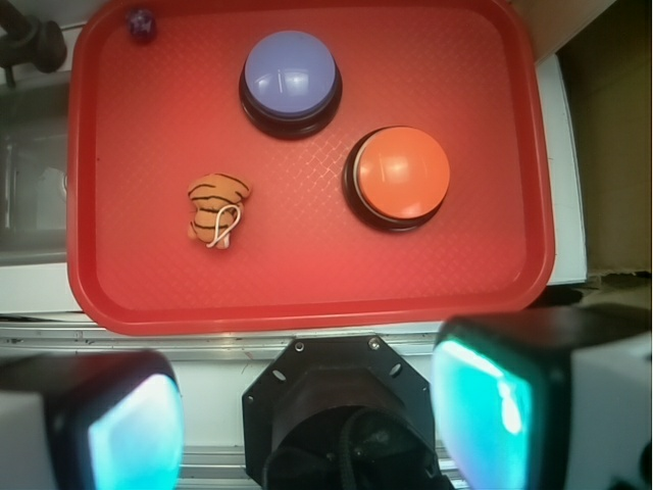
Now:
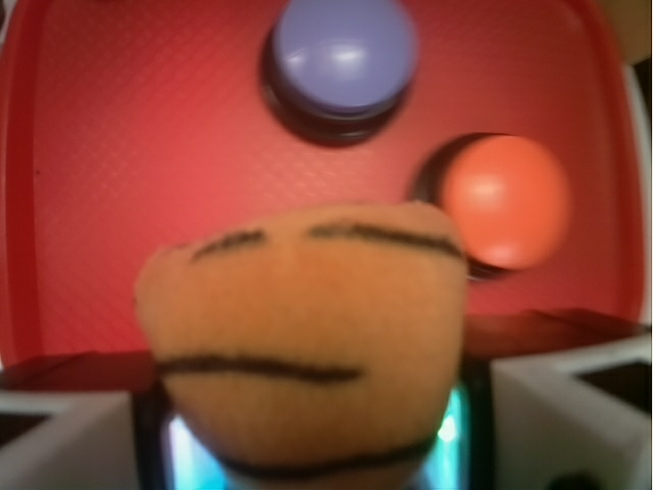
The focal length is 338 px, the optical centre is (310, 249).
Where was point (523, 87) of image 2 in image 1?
[431, 92]
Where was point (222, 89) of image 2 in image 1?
[216, 104]
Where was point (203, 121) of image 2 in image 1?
[203, 125]
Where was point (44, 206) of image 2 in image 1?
[101, 180]
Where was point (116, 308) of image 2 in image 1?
[145, 246]
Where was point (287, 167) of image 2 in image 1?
[257, 154]
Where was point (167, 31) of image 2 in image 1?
[181, 66]
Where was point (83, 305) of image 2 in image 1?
[124, 244]
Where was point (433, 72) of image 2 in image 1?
[360, 87]
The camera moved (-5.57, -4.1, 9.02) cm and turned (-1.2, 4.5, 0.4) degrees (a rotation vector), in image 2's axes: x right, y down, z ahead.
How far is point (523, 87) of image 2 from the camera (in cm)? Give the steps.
In image 1: (431, 92)
Lens distortion: too large to triangulate
Depth by eye ≈ 20.7 cm
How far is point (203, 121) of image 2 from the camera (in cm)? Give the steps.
In image 1: (203, 125)
Lens distortion: small
With the camera's turn undone = (203, 125) rotated by (1.2, -4.5, -0.4) degrees = (171, 114)
Shift in x = 171 − 203 = -32 px
Pixels from centre = 171 − 310 = -139 px
Depth = (focal length × move right − pixels from centre × move ahead) ÷ shift = (338 × (-5.57) − (-139) × 9.02) ÷ (-32) = (-1882.66 − (-1253.78)) ÷ (-32) = -628.88 ÷ (-32) = 19.7 cm
